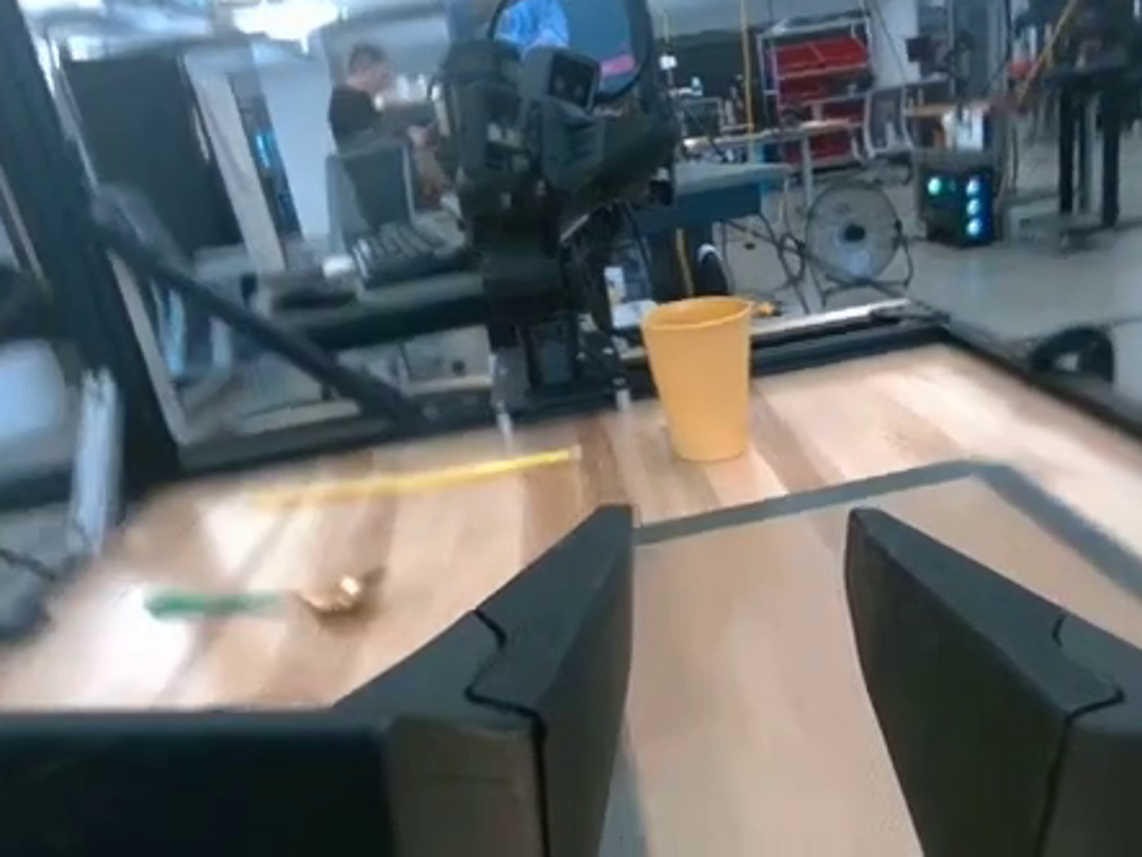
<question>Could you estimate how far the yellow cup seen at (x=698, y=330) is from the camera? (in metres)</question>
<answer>0.565 metres</answer>
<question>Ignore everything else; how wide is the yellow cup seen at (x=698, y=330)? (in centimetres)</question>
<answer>6.7 centimetres</answer>
